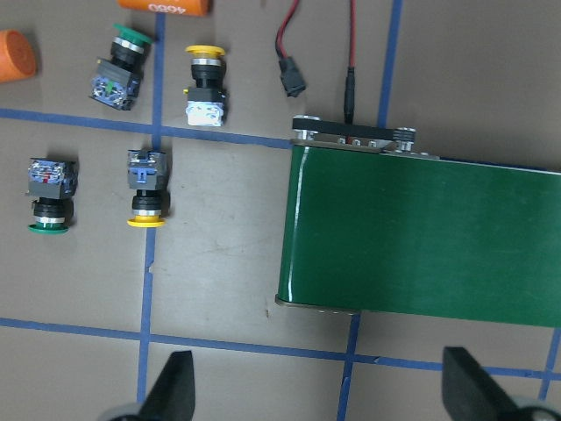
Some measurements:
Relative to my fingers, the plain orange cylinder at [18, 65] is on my left.
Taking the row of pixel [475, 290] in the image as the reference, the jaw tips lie below it.
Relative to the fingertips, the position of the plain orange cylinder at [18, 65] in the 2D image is higher.
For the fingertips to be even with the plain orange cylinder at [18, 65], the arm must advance 25.3 centimeters.
